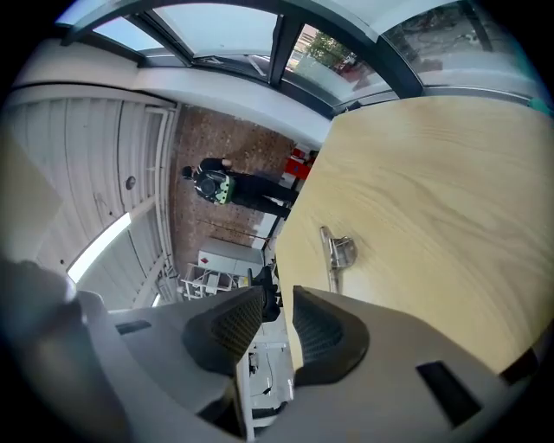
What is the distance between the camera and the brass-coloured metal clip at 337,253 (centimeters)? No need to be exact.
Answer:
Around 24 centimeters.
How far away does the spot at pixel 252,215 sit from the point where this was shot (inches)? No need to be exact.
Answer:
About 118 inches.
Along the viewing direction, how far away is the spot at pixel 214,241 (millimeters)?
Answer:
I'd say 3088 millimeters.
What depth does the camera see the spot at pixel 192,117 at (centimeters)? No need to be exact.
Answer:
177 centimeters or so.
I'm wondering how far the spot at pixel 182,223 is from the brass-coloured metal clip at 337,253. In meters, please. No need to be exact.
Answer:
Around 3.66 meters, point to point.
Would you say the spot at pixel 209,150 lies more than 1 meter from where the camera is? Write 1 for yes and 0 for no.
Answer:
1
